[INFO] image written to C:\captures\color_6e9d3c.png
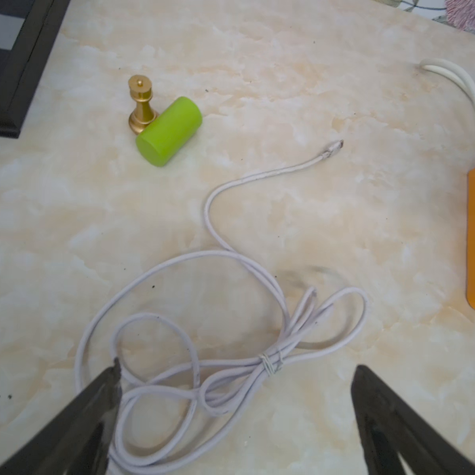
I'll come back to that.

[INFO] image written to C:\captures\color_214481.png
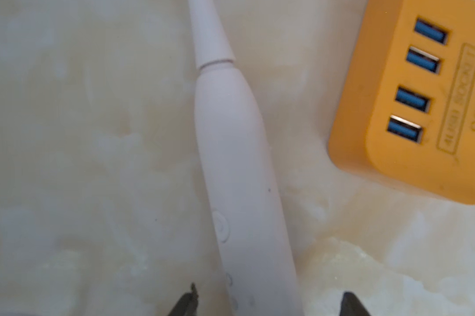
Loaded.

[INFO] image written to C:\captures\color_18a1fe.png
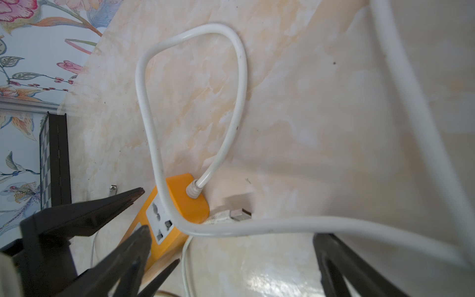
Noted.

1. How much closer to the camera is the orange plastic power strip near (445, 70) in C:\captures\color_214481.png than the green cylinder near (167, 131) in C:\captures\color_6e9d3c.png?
12.5 cm.
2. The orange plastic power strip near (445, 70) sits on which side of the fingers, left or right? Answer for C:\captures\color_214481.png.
Right.
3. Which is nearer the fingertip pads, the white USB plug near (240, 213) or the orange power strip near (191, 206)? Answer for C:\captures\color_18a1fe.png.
The white USB plug.
